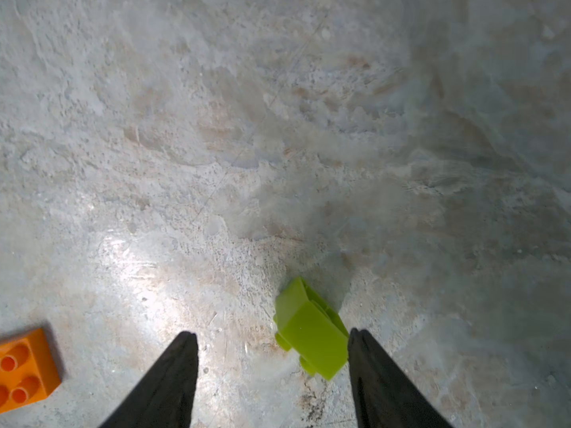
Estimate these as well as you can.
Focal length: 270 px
In the frame, are the gripper jaws left or right of the single lime brick at pixel (310, 331)?
left
If the gripper moves 5 centimeters straight forward, do its fingertips undershoot the position level with the single lime brick at pixel (310, 331)?
No.
